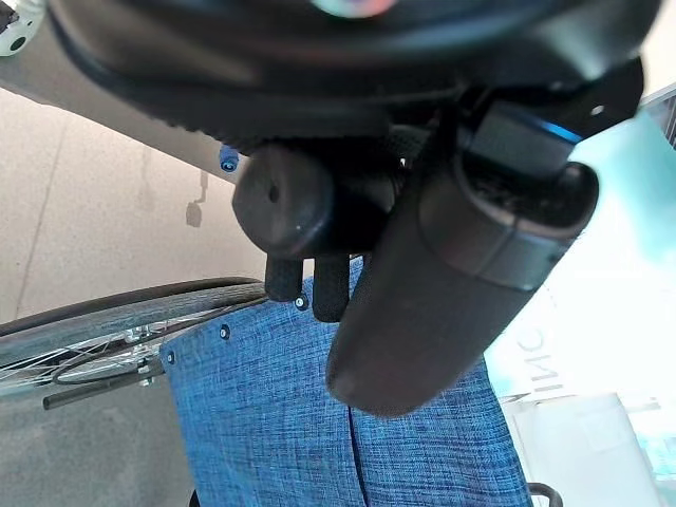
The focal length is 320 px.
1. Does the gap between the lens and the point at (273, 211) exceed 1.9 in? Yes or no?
yes
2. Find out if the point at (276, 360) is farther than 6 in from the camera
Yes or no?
yes
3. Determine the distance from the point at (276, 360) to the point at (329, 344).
about 2.2 in
